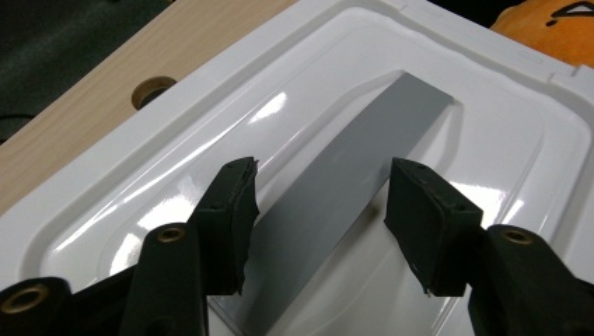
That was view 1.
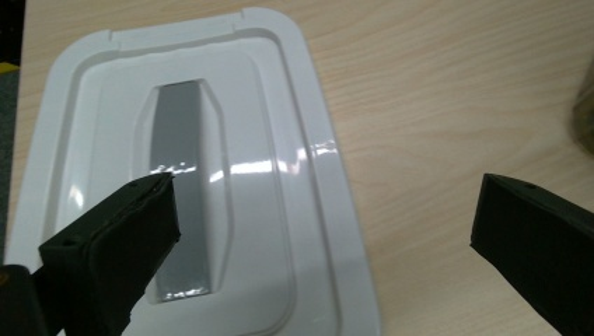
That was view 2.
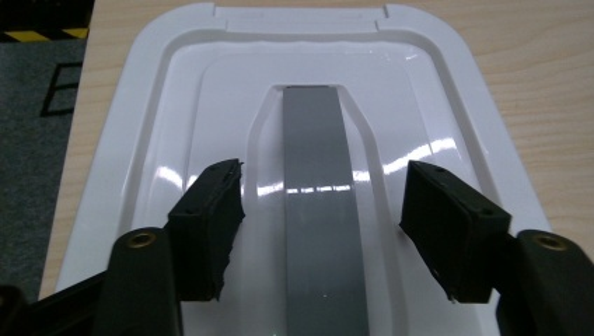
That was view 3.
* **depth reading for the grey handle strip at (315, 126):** 0.126 metres.
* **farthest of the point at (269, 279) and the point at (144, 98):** The point at (144, 98).
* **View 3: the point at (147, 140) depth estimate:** 0.130 metres.
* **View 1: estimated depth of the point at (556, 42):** 0.202 metres.
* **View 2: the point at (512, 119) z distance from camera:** 0.187 metres.
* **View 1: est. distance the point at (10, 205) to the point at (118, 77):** 0.153 metres.
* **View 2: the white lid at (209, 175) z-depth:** 0.174 metres.
